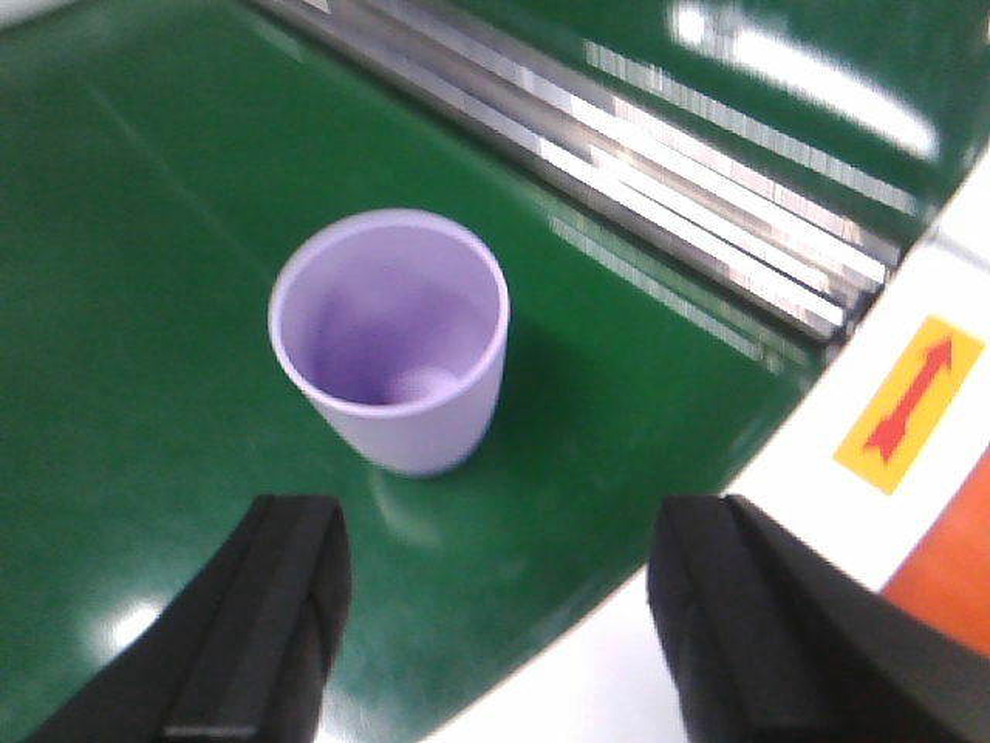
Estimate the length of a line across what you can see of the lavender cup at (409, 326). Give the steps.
Actual size ~ 7.7 cm
Edge pixels: (322, 414), (488, 248)
Size in pixels = sqrt((488 - 322)**2 + (414 - 248)**2) = 235 px
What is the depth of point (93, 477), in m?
0.33
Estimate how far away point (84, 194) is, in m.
0.40
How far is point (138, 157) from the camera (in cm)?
40.8
